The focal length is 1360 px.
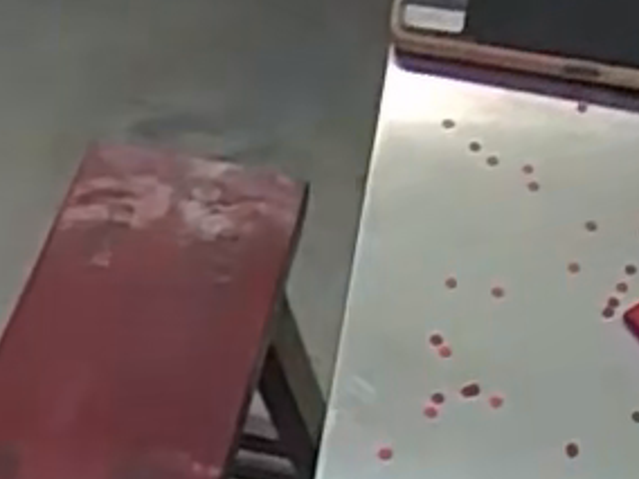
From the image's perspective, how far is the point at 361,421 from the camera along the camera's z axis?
0.503 m

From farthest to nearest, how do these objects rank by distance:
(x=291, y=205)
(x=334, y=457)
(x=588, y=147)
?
(x=291, y=205) > (x=588, y=147) > (x=334, y=457)

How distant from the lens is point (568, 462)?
0.502 m

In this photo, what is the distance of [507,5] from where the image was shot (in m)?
0.666

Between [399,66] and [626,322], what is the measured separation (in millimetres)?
173

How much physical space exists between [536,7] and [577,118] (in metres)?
0.074

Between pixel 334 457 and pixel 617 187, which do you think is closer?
pixel 334 457

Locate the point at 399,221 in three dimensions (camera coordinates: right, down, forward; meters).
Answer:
(0.033, -0.007, 0.569)

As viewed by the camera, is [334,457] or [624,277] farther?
[624,277]

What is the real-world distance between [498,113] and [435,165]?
0.153 ft

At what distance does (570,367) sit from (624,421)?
0.031 metres

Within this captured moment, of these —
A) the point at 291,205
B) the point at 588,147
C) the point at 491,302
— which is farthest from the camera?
the point at 291,205

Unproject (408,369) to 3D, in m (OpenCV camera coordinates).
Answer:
(0.034, 0.050, 0.519)

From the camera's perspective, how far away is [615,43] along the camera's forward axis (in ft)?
2.127

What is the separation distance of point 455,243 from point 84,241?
42.0 centimetres

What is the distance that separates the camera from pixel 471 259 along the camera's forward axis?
0.557m

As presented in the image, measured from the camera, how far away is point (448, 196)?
0.579m

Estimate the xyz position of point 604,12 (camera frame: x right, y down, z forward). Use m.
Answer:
(0.140, -0.112, 0.657)

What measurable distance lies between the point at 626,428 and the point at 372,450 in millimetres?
97

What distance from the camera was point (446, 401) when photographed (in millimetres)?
514

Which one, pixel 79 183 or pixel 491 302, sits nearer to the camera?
pixel 491 302

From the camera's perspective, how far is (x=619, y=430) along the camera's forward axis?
1.668ft

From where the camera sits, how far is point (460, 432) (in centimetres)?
50.8
